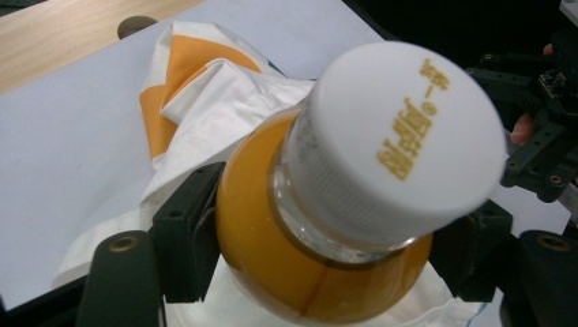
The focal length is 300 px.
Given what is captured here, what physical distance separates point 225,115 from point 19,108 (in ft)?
0.661

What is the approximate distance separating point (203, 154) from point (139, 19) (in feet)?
0.822

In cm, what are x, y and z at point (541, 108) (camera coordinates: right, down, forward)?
(18.8, -4.1, 21.9)

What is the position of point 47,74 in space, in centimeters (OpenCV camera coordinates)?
(-24.4, -9.0, 29.6)

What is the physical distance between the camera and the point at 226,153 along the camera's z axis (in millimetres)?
200

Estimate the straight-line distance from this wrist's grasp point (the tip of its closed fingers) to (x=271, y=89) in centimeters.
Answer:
14.1

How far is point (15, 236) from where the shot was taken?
0.749 feet

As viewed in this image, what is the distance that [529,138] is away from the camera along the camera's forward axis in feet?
0.710

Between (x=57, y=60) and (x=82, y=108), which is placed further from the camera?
(x=57, y=60)

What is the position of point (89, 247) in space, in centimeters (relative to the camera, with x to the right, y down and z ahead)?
(-12.4, 5.2, 18.2)

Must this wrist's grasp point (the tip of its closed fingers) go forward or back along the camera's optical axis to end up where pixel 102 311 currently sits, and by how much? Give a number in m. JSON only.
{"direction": "back", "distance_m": 0.064}

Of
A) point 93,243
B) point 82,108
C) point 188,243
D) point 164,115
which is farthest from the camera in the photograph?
point 82,108

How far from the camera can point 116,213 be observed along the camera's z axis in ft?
0.822

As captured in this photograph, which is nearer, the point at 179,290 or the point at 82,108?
the point at 179,290

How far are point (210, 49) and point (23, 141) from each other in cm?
18.0

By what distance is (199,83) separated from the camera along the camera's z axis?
221 mm

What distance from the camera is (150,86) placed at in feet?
0.818

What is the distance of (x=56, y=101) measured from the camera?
0.885 feet

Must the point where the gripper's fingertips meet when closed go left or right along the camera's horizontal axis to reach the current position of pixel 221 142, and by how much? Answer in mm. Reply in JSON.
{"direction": "left", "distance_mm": 55}

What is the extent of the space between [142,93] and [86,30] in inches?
5.62

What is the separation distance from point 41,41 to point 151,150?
19.2 cm

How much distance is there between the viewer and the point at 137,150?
0.272m

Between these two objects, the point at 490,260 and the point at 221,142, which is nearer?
the point at 490,260

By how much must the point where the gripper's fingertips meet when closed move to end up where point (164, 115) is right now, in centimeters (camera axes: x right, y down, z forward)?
(-10.6, -4.5, 11.4)

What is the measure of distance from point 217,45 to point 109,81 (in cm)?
12.6

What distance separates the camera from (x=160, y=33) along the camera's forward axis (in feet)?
1.045

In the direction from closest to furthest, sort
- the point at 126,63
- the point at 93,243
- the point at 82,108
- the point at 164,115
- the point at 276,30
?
1. the point at 93,243
2. the point at 164,115
3. the point at 82,108
4. the point at 126,63
5. the point at 276,30
